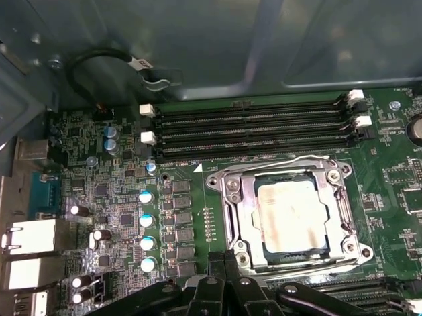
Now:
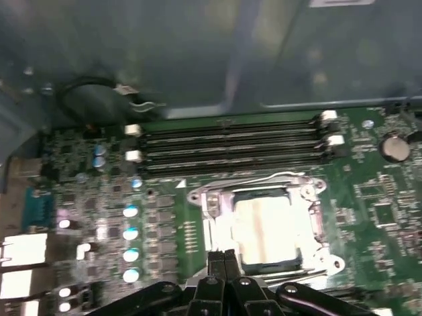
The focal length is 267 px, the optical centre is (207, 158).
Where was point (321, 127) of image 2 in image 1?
[348, 107]
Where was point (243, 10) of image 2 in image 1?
out of view
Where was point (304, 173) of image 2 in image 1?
[329, 156]
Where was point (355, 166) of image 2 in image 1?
[382, 149]
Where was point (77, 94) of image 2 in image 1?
[87, 69]
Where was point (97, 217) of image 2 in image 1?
[109, 203]
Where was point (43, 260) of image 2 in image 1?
[52, 249]
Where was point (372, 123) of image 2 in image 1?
[398, 104]
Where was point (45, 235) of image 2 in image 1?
[54, 221]
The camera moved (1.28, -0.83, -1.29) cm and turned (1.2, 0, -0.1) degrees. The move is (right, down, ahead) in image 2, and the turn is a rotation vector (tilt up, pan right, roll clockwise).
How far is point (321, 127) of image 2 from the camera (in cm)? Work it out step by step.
Match in image 1: (348, 107)
Lens distortion: small
Corrected for the turn = (348, 107) rotated by (-1.2, 0, 0.1) degrees = (348, 113)
Disparity in x = 348 - 321 = 27 px
Pixels from centre = 348 - 207 = 141 px
Depth = (focal length · move right - pixels from centre · move ahead) / disparity = (267 · 1.28 - 141 · (-1.29)) / 27 = (341.76 - (-181.89)) / 27 = 523.65 / 27 = 19.4 cm
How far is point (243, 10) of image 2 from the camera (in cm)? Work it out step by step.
Match in image 1: out of view, so can't triangulate
Depth ≈ 12.1 cm
